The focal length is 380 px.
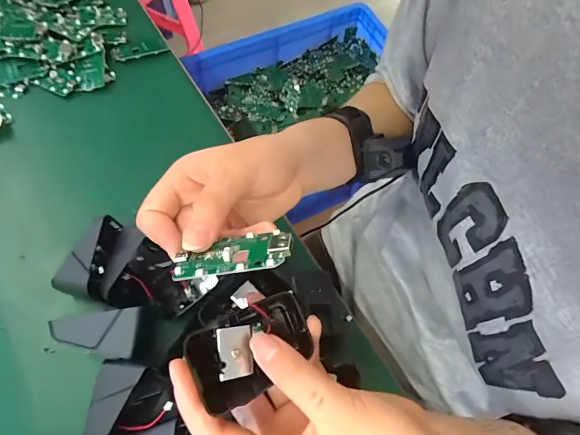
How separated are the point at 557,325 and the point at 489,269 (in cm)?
5.2

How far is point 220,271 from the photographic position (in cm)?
19.4

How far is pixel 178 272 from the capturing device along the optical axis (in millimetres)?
200

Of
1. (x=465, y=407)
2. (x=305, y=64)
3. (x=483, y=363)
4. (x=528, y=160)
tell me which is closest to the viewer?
(x=528, y=160)

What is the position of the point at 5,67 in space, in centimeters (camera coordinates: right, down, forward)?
(-30.7, -16.2, 41.0)

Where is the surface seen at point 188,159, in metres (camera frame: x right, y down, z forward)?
(-0.067, -0.038, 0.250)

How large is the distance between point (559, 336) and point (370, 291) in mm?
212

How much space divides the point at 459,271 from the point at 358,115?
0.515 ft

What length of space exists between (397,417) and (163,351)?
0.189m

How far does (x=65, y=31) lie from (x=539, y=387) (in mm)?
547

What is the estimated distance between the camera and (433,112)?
274 mm

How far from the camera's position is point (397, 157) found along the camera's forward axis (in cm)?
29.6

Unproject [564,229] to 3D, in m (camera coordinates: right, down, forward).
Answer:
(0.140, 0.006, 0.194)

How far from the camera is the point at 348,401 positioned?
0.618 feet

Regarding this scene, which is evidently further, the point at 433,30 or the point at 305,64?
the point at 305,64

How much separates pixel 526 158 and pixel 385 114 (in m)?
0.213

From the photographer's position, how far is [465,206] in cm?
25.9

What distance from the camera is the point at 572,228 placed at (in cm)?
18.9

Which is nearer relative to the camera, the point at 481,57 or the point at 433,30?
the point at 481,57

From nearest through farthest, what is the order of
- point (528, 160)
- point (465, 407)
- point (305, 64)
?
point (528, 160) → point (465, 407) → point (305, 64)

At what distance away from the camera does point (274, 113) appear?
82.6cm

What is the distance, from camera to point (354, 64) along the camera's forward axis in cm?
88.7

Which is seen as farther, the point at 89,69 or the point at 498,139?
the point at 89,69
